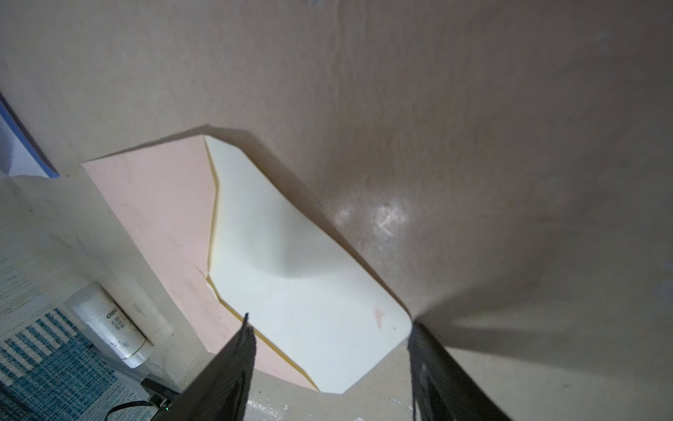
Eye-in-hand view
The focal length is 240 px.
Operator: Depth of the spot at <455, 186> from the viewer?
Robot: 63 mm
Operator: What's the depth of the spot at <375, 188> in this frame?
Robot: 72 mm
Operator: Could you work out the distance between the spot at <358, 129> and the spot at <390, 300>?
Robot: 62 mm
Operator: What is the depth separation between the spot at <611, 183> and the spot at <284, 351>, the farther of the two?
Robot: 99 mm
